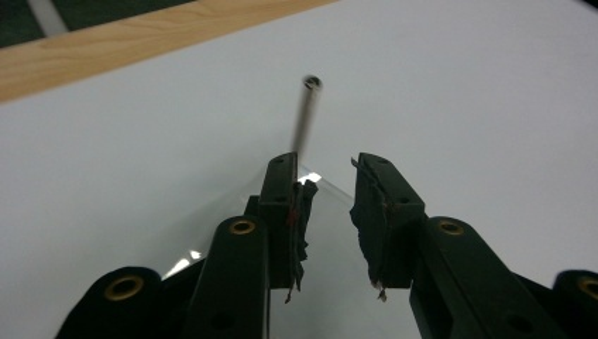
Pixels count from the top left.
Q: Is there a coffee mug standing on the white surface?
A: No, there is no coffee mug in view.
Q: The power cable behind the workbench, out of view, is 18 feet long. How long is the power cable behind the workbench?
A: The power cable behind the workbench is 18 feet long.
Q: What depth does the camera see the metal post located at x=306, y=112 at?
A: around 19.0 centimeters
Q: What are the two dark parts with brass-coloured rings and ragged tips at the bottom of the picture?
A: The gripper's fingers
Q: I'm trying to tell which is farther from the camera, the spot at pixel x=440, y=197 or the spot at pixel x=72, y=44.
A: the spot at pixel x=72, y=44
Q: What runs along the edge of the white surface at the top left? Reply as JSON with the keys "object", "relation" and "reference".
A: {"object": "light wooden strip", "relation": "next to", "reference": "white surface"}
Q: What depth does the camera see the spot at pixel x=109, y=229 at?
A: around 13.4 centimeters
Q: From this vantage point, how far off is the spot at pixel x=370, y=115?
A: around 19.7 centimeters
